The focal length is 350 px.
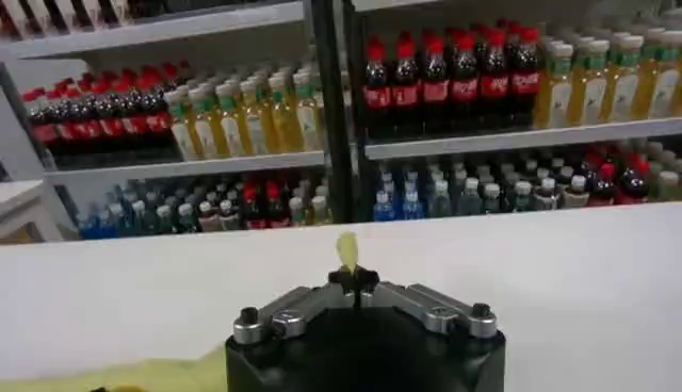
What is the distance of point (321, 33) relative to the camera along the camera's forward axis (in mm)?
740

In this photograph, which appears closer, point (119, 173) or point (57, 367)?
point (57, 367)

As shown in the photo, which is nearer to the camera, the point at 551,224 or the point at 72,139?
the point at 551,224

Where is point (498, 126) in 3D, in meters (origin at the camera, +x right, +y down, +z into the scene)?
(0.392, -0.195, 0.895)

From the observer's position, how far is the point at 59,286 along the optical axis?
0.42 metres

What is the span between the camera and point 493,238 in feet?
1.33

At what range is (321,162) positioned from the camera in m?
0.95

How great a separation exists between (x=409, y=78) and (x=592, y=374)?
2.466ft

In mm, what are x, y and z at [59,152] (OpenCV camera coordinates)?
(-856, -150, 1048)

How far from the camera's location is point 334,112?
2.648 ft

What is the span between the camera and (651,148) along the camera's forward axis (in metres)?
1.01

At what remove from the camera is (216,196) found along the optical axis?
1.14 meters

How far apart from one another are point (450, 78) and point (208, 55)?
79.3cm

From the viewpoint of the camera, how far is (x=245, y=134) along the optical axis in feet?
3.19

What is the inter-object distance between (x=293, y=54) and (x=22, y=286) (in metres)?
0.95

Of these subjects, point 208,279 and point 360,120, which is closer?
point 208,279

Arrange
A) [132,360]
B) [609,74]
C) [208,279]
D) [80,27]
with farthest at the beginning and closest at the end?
1. [80,27]
2. [609,74]
3. [208,279]
4. [132,360]

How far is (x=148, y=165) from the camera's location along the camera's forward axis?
3.284 ft

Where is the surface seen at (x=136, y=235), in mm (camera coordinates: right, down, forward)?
(-650, 102, 1088)

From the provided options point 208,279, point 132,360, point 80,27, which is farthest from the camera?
point 80,27

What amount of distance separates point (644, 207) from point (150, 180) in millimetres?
1380

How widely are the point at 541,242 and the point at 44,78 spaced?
6.596 ft

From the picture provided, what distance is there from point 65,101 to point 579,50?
4.419 ft
